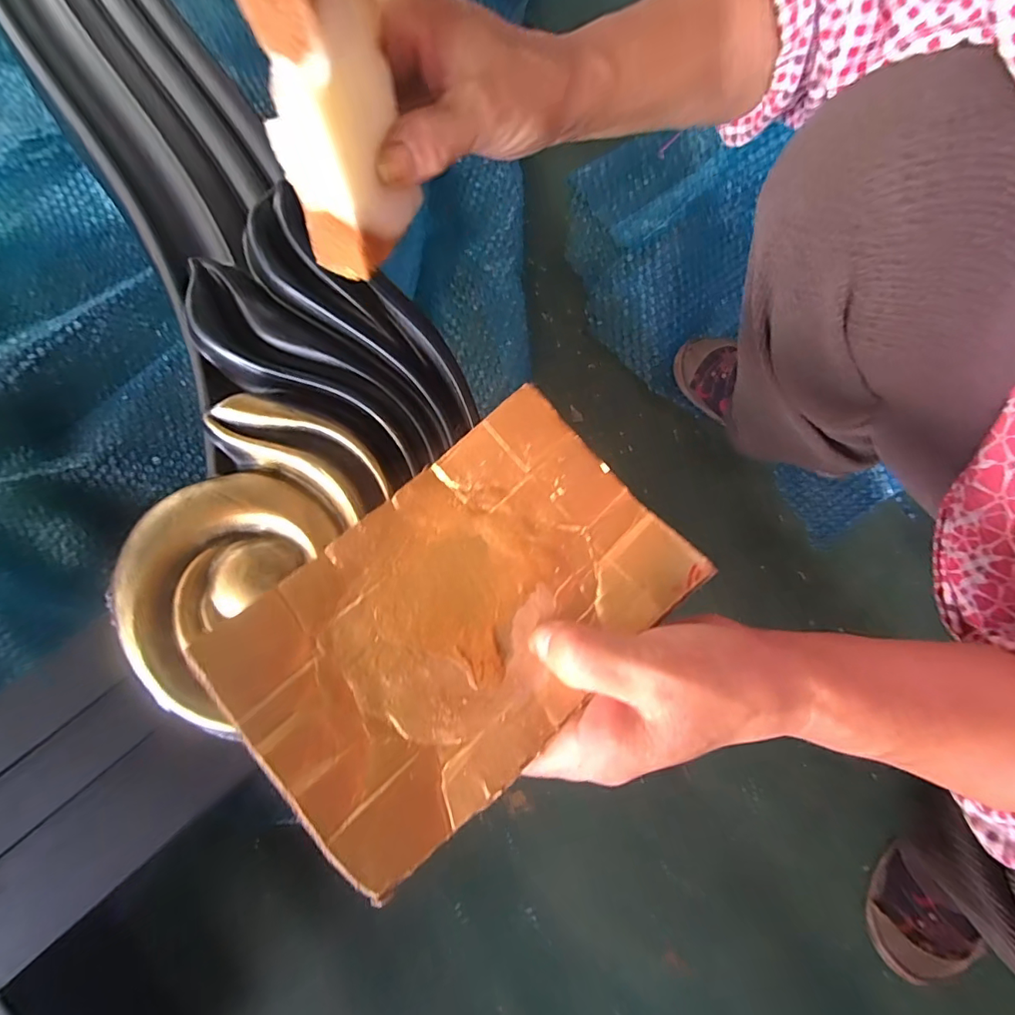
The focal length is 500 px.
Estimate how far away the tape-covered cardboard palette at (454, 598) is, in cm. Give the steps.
Endpoints: (274, 785), (618, 477)
Physical span ≈ 18.0 cm
Span in the image = √((618 − 274)² + (785 − 477)²) = 462 px
Depth = focal length × physical span / span in the image = 500 × 18.0 / 462 = 19.5 cm
